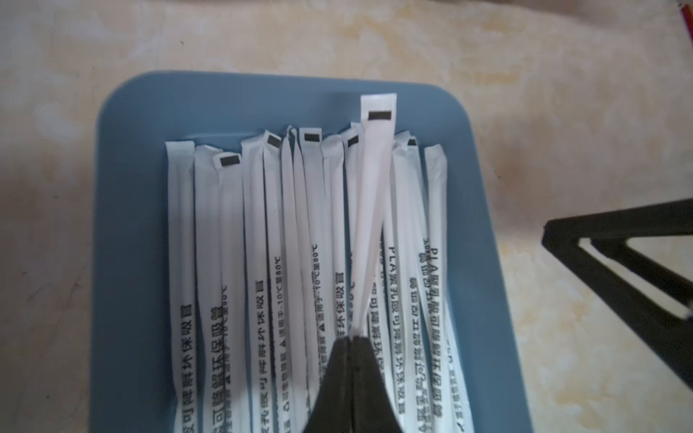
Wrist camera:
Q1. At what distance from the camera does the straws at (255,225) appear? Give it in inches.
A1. 5.5

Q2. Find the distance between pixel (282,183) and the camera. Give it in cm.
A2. 14.7

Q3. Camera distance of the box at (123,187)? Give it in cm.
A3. 10.6

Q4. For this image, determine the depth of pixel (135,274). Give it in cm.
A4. 10.8

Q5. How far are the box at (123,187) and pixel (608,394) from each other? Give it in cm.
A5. 34.1

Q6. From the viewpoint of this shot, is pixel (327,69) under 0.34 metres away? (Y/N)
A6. Y

